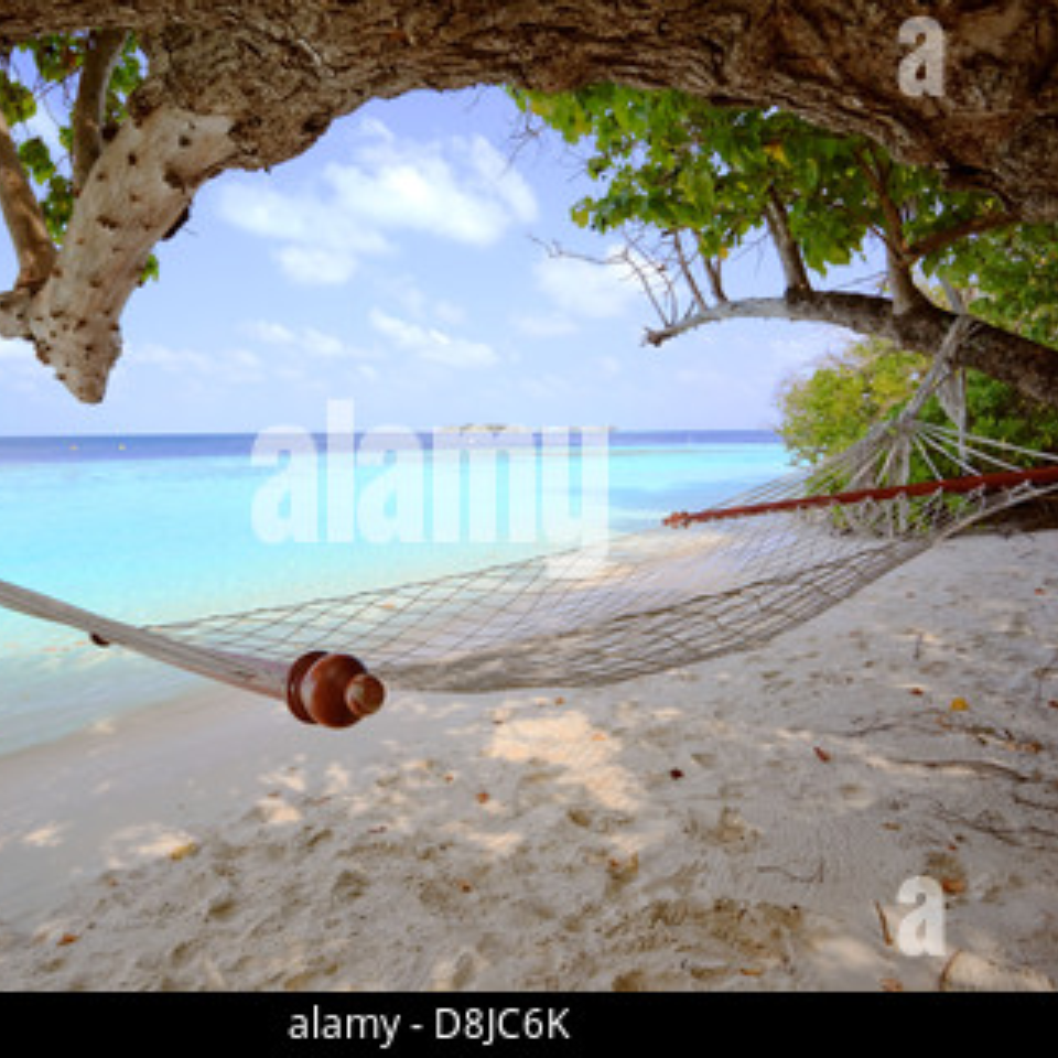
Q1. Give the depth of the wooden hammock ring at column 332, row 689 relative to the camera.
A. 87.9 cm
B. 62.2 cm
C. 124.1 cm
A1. B

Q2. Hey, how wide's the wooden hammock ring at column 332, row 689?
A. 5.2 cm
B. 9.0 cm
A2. A

